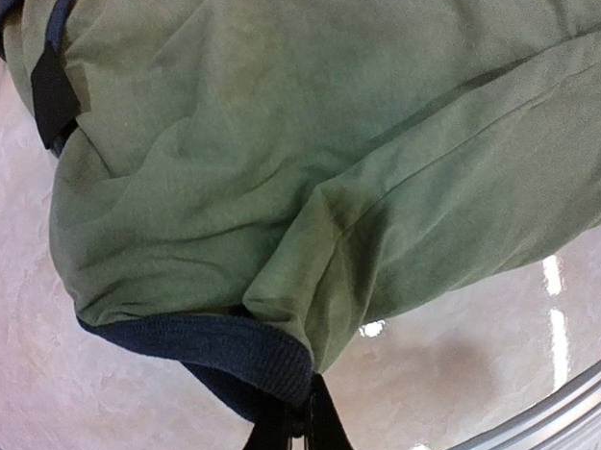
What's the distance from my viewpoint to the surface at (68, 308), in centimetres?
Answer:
17.2cm
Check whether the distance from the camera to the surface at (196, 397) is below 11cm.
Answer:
no
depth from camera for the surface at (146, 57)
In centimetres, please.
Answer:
13.9cm
